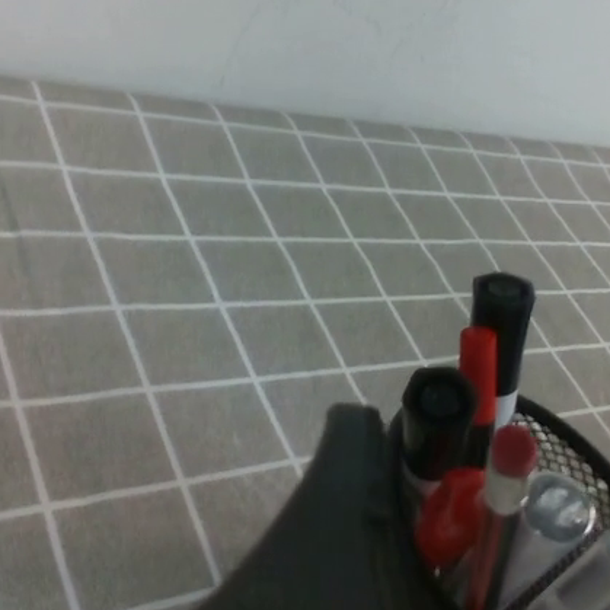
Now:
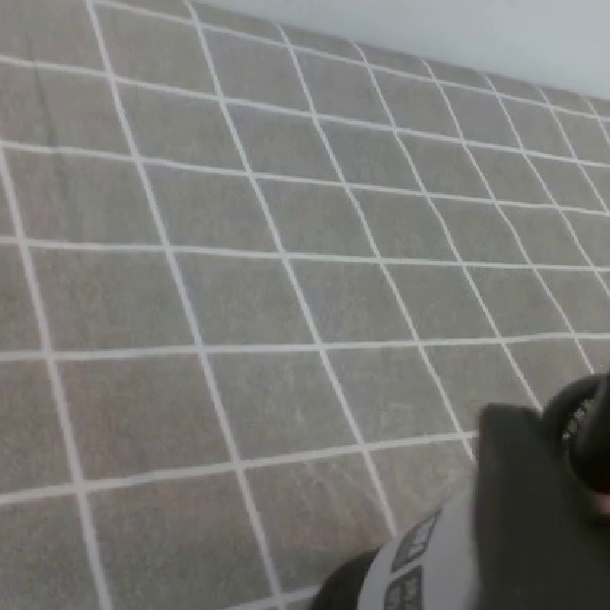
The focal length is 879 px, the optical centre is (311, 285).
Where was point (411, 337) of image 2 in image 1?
[338, 365]
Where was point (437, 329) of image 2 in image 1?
[363, 357]
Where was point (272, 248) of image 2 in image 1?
[211, 299]
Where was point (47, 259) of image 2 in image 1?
[12, 325]
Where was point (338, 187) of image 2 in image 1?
[271, 241]
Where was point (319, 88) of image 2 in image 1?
[252, 157]
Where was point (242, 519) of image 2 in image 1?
[187, 525]
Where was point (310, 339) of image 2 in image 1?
[246, 374]
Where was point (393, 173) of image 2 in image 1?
[323, 225]
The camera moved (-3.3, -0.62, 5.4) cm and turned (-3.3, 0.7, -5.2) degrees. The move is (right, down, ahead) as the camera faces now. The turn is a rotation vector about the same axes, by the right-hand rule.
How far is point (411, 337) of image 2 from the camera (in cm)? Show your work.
Same point in image 1: (338, 365)
Lens distortion: small
Without the rotation = (338, 365) rotated by (3.3, -0.7, 5.2) degrees = (322, 316)
Shift in x = 322 − 411 = -89 px
Pixels from centre = 322 − 311 = 11 px
Depth = (focal length × move right − pixels from centre × move ahead) ÷ shift = (879 × (-3.3) − 11 × 5.4) ÷ (-89) = (-2900.7 − 59.4) ÷ (-89) = -2960.1 ÷ (-89) = 33.3 cm
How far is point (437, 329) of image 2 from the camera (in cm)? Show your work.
Same point in image 1: (363, 357)
Lens distortion: small
Without the rotation = (363, 357) rotated by (3.3, -0.7, 5.2) degrees = (348, 310)
Shift in x = 348 − 437 = -89 px
Pixels from centre = 348 − 311 = 37 px
Depth = (focal length × move right − pixels from centre × move ahead) ÷ shift = (879 × (-3.3) − 37 × 5.4) ÷ (-89) = (-2900.7 − 199.8) ÷ (-89) = -3100.5 ÷ (-89) = 34.8 cm
